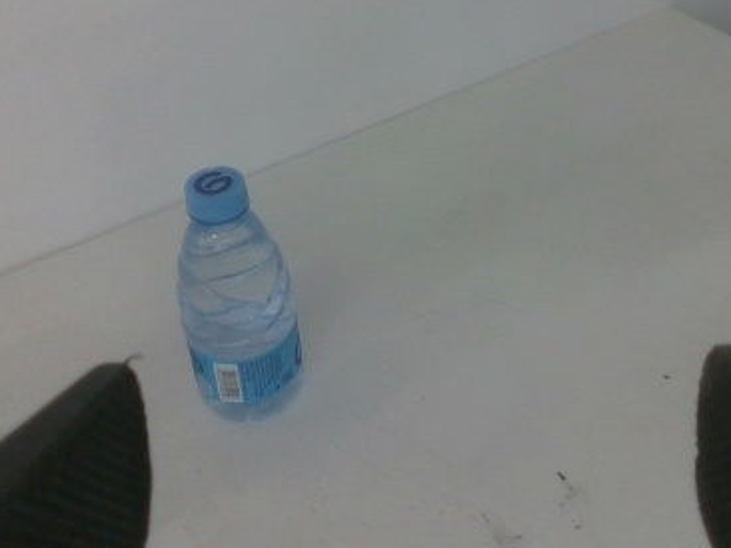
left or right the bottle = left
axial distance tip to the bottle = 32.7 cm
